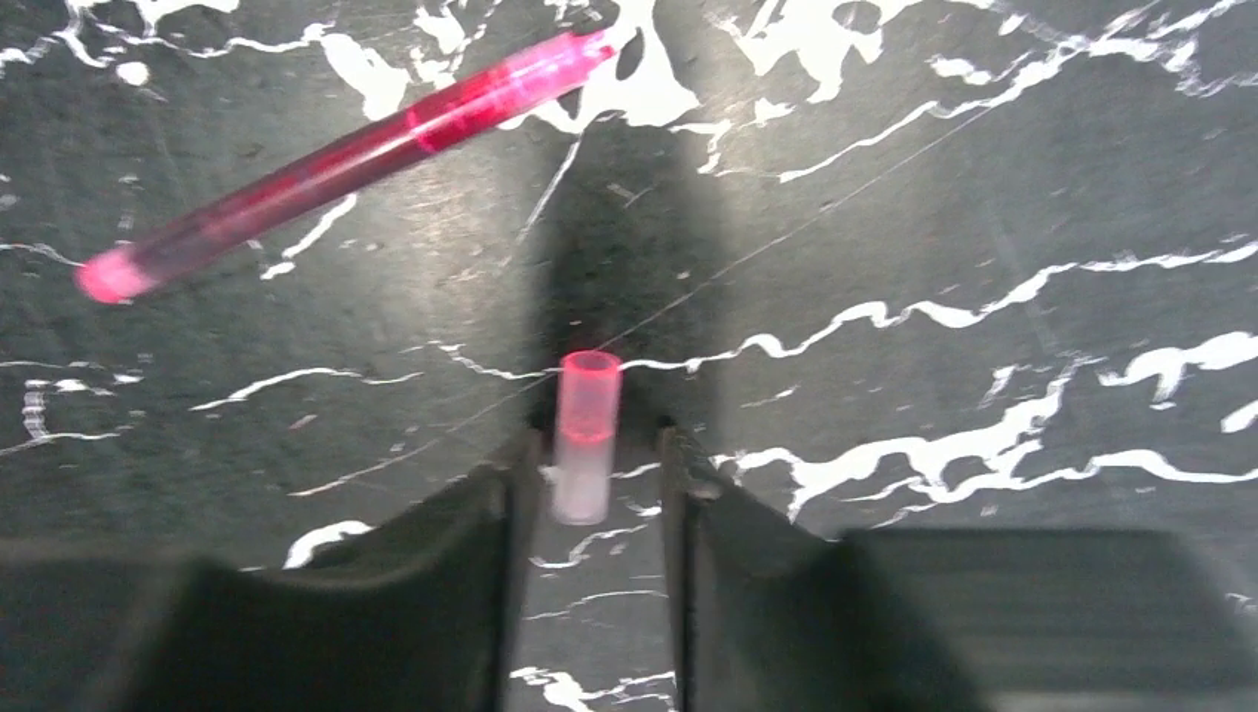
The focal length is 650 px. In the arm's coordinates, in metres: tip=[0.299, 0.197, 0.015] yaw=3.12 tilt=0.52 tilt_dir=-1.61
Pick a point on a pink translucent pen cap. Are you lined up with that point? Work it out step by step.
Pink translucent pen cap: pixel (591, 367)
Spot straight below the gripper: (596, 438)
Offset right in the image ≈ -0.001 m
Offset up in the image ≈ 0.018 m
Image right, in the arm's axes = (cos(yaw), sin(yaw)) = (cos(3.12), sin(3.12)) = (-1.000, 0.022)
Image up, in the arm's axes = (-sin(yaw), cos(yaw)) = (-0.022, -1.000)
Move = offset right * image right + offset up * image up = -0.001 * (-1.000, 0.022) + 0.018 * (-0.022, -1.000) = (0.001, -0.018) m
New position = tip + move = (0.299, 0.197) + (0.001, -0.018) = (0.300, 0.179) m
Length of the move = sqrt(0.001^2 + (-0.018)^2) = 0.018 m
Lined up (within 0.02 m)? 0.018 < 0.02, so yes
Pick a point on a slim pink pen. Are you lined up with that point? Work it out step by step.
Slim pink pen: pixel (548, 70)
Spot straight below the gripper: (596, 438)
Offset right in the image ≈ -0.008 m
Offset up in the image ≈ 0.077 m
Image right, in the arm's axes = (cos(yaw), sin(yaw)) = (cos(3.12), sin(3.12)) = (-1.000, 0.022)
Image up, in the arm's axes = (-sin(yaw), cos(yaw)) = (-0.022, -1.000)
Move = offset right * image right + offset up * image up = -0.008 * (-1.000, 0.022) + 0.077 * (-0.022, -1.000) = (0.006, -0.077) m
New position = tip + move = (0.299, 0.197) + (0.006, -0.077) = (0.305, 0.120) m
Length of the move = sqrt(0.006^2 + (-0.077)^2) = 0.077 m
Lined up (within 0.02 m)? 0.077 >= 0.02, so no
